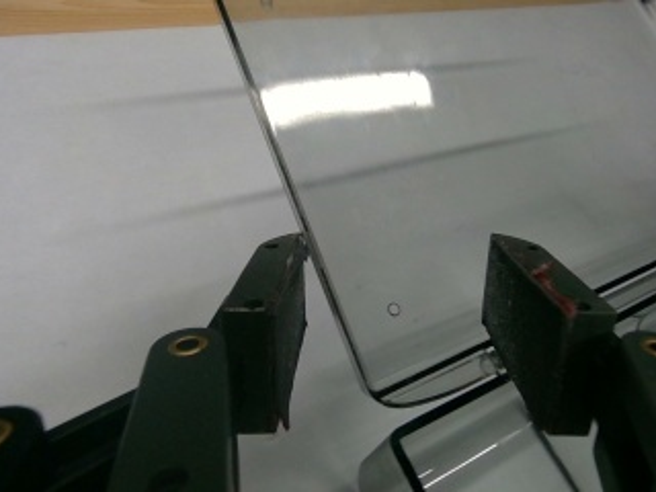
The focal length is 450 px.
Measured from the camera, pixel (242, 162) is 18.1 cm away.
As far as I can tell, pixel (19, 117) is 17.4 cm from the camera.
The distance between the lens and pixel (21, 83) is 18.4 cm.
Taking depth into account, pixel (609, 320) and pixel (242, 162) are 14.7 cm apart.
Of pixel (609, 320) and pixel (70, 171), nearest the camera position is pixel (609, 320).
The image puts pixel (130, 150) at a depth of 17.4 cm.
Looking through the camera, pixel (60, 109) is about 18.0 cm away.
